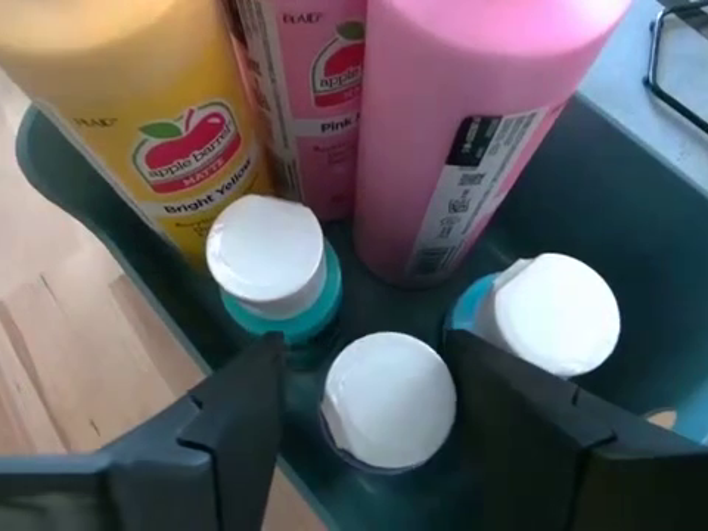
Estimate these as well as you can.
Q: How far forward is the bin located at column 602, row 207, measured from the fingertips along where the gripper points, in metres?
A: About 0.061 metres, forward only.
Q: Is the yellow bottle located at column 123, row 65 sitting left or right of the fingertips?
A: For the yellow bottle located at column 123, row 65, it's left.
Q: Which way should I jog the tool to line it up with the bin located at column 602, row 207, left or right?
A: The bin located at column 602, row 207? right.
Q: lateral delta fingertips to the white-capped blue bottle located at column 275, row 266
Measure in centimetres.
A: Probably 2.2 centimetres left.
